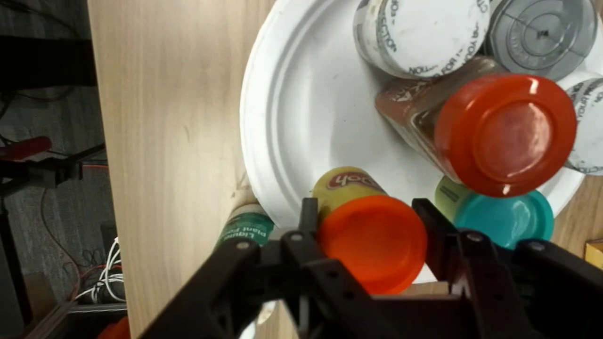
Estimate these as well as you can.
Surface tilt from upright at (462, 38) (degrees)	89°
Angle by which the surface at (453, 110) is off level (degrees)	81°
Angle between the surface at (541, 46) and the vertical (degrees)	90°
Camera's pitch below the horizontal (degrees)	72°
